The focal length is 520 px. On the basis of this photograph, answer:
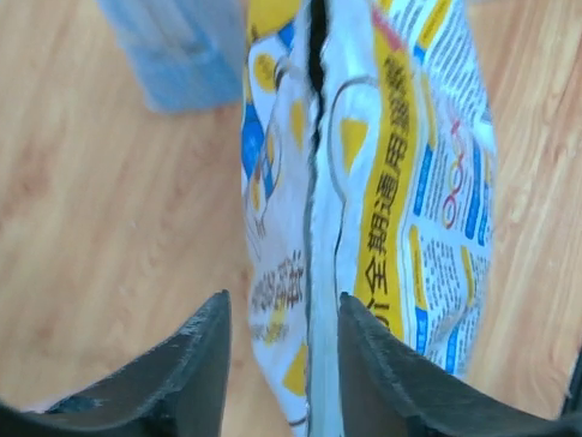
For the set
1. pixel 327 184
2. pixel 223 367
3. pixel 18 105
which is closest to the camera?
pixel 223 367

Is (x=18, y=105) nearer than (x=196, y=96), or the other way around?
(x=196, y=96)

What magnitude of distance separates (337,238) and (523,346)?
0.283 m

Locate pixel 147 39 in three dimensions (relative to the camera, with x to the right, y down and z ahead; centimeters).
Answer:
(-11.7, -14.5, 42.8)

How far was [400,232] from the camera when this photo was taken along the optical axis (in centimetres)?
23.3

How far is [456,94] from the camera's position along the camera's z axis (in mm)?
302

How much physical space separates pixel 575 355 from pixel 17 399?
513 millimetres

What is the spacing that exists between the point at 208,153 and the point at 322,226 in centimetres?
34.1

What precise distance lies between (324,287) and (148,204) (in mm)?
361

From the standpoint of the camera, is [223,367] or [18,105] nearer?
[223,367]

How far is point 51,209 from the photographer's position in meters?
0.545

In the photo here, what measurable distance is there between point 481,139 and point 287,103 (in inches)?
6.68

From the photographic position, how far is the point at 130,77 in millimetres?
555

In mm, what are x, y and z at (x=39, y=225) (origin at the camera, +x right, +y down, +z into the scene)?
(-266, 7, 544)

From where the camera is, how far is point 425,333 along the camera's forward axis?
9.49 inches

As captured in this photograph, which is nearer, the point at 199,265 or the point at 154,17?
the point at 154,17

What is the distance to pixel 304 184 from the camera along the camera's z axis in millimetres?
195

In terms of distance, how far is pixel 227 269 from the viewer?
0.481 meters

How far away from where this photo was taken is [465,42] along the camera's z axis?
30.5 cm

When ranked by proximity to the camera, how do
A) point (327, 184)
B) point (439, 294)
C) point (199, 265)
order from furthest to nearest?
point (199, 265), point (439, 294), point (327, 184)

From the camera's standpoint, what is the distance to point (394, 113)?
22.3cm

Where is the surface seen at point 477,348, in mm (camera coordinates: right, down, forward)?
(150, 105, 413)

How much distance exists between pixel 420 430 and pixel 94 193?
0.525m
